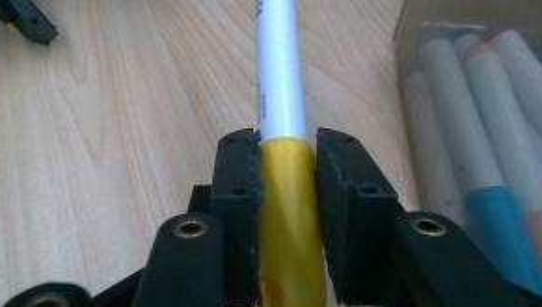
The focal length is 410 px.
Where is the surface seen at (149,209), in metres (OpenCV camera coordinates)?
(-0.052, 0.024, 0.171)

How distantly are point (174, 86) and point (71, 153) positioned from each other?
0.194ft

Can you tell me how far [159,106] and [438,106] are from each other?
0.431 feet

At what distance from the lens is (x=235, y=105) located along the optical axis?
203 mm

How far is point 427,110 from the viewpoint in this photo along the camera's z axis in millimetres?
189

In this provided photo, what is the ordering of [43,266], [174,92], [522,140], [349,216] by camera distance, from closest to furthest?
[349,216]
[43,266]
[522,140]
[174,92]

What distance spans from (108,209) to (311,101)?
0.362ft

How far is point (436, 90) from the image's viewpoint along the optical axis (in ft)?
0.61

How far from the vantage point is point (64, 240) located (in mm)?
161

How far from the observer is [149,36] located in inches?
8.73

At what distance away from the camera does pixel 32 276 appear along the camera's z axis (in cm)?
15.3

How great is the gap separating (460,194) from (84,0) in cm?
22.5

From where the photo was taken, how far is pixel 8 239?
0.521 ft

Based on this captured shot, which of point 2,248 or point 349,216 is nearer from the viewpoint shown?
point 349,216

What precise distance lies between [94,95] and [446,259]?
0.600 feet

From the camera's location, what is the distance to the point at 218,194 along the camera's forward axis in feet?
0.25

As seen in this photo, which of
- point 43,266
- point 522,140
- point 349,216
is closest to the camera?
point 349,216

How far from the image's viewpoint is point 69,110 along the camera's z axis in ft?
0.63

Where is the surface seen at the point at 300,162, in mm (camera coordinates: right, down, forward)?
(7, 2, 104)

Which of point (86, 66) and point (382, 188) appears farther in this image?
point (86, 66)

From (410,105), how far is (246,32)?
99 mm

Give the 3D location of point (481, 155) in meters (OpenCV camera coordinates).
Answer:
(0.082, 0.001, 0.162)
